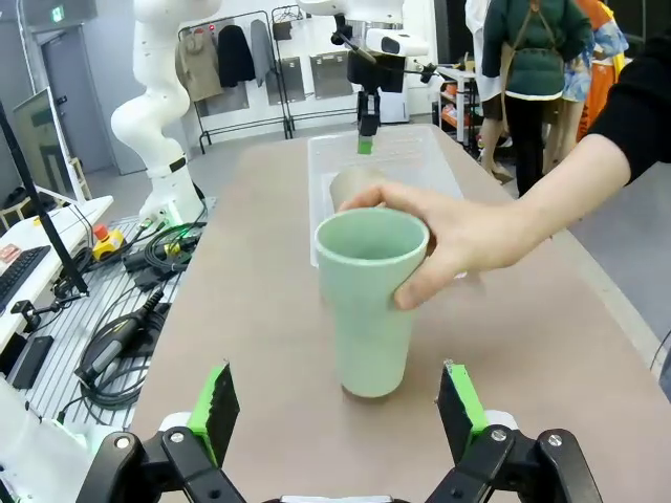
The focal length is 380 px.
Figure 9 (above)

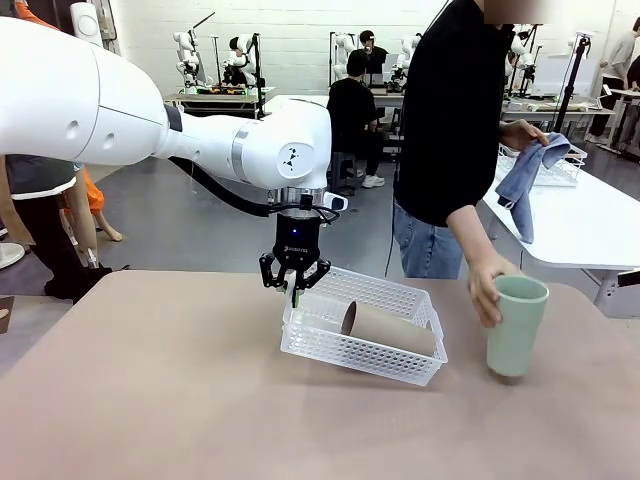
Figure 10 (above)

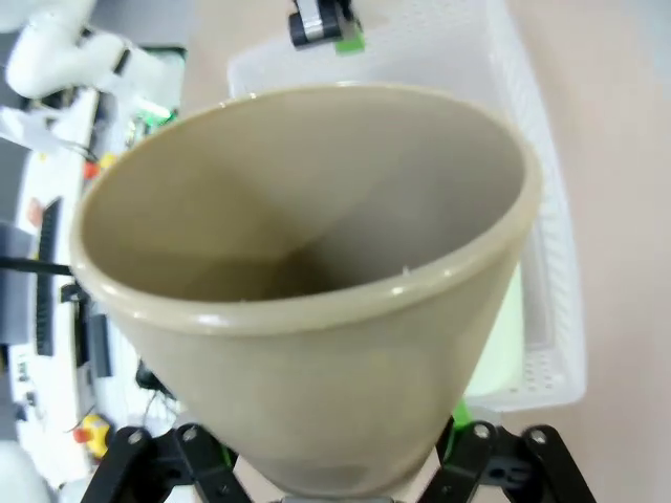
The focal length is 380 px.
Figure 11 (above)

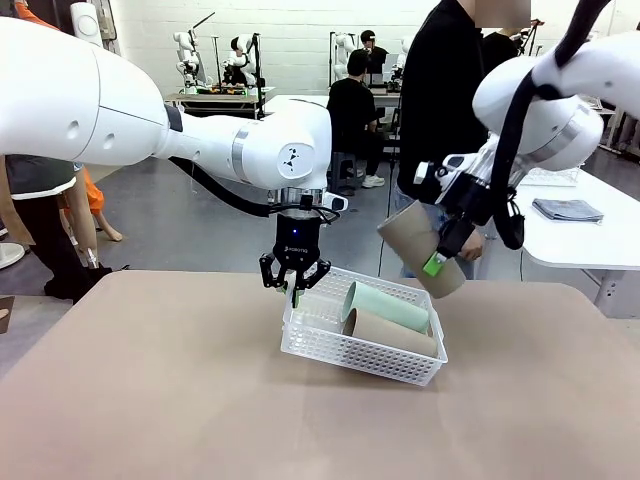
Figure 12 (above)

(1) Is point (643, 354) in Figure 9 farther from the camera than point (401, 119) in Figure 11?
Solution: Yes.
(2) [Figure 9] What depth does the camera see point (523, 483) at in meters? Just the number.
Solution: 0.084
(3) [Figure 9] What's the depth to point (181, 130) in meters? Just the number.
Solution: 3.573
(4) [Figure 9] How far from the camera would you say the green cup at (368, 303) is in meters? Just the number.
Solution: 0.268
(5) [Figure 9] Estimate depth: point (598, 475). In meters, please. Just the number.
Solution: 0.250
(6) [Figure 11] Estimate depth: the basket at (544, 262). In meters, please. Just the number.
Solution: 0.272
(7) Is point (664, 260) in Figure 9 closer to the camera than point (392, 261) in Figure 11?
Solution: No.
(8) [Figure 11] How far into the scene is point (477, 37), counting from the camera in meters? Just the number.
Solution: 0.269
